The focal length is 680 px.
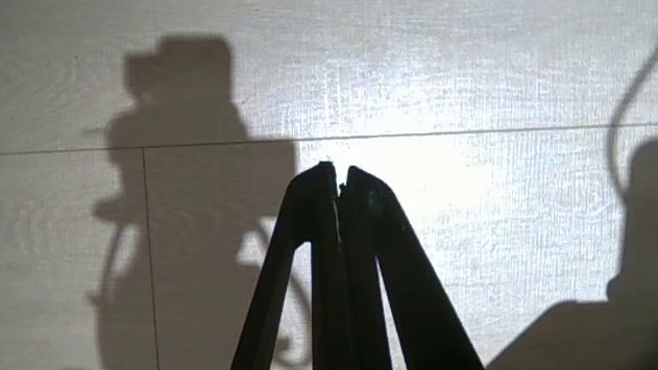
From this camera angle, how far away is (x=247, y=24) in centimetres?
52.7

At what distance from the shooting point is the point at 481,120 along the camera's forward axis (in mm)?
544

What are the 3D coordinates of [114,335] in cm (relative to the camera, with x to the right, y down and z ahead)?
(-17.5, 12.2, 53.7)

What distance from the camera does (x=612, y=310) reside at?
562 mm

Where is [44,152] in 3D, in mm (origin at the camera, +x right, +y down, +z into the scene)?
(-225, -26, 523)

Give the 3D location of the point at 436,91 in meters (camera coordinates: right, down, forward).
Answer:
(0.082, -0.073, 0.540)

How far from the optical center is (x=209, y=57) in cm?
52.7

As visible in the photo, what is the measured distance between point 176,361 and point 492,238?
0.897ft

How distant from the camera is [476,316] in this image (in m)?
0.557

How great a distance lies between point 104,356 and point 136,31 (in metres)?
0.262

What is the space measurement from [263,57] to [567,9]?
0.236 meters

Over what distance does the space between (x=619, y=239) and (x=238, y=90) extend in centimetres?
32.5

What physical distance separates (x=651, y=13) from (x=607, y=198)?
14.5 centimetres

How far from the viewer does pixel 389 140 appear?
1.775 feet

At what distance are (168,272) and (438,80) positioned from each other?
26.1cm

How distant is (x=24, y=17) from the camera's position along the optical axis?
0.515 m

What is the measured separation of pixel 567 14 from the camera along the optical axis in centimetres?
54.2

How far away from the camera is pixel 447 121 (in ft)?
1.781
